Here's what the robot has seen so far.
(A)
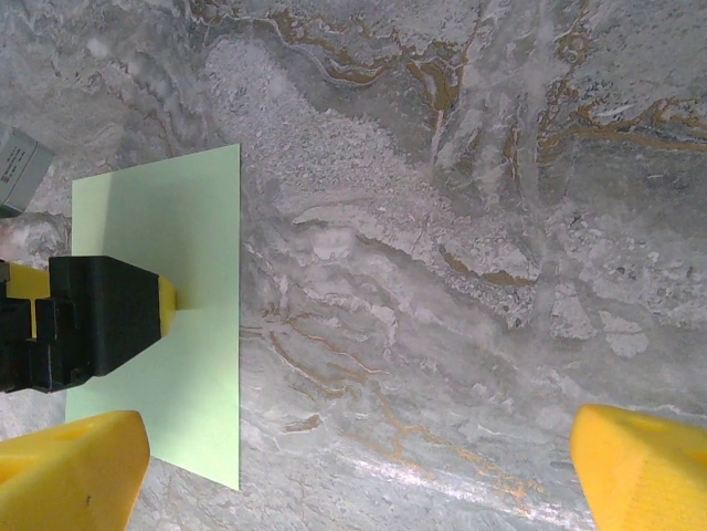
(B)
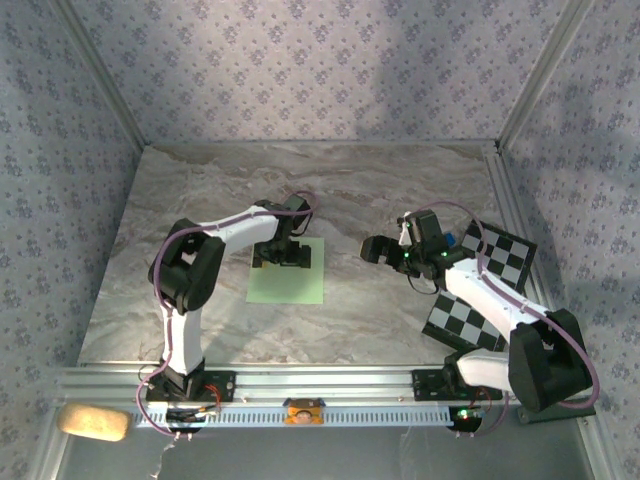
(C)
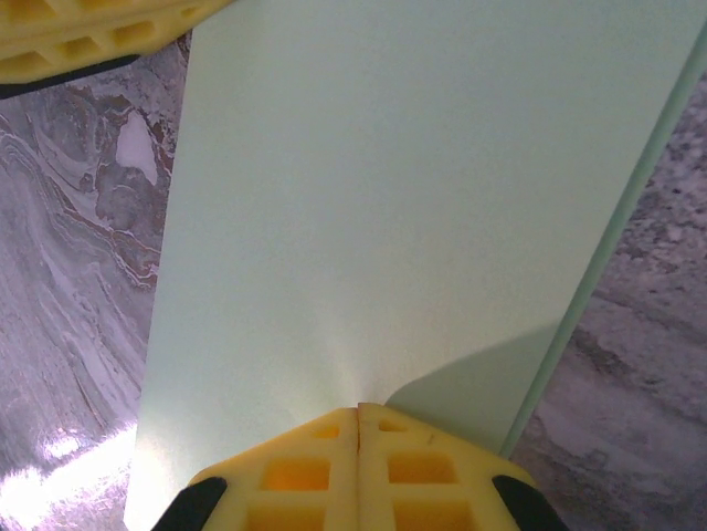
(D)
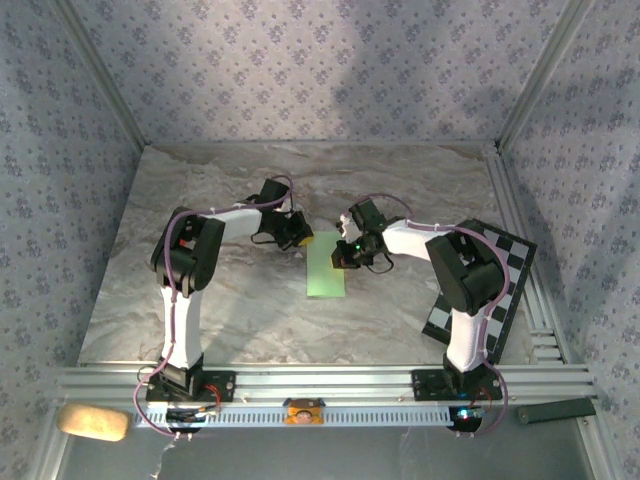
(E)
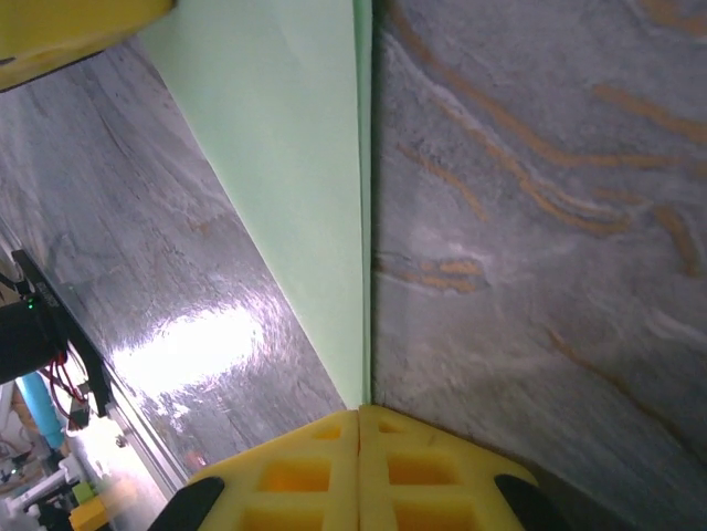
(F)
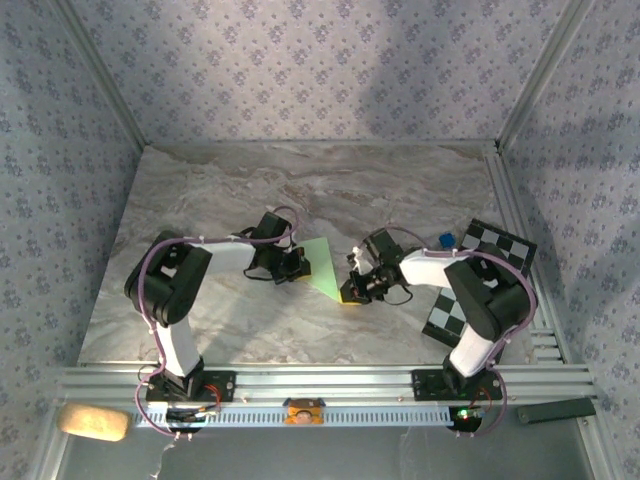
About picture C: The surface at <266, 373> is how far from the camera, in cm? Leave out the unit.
10.9
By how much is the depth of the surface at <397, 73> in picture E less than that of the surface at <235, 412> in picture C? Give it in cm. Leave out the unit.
5.6
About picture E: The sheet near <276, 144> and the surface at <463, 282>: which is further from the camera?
sheet near <276, 144>
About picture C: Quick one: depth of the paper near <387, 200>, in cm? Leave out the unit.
8.0
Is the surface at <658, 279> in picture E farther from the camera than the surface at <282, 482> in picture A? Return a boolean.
False
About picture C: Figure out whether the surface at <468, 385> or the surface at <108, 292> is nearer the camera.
surface at <468, 385>
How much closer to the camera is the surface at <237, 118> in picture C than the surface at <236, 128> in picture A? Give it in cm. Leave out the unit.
14.8
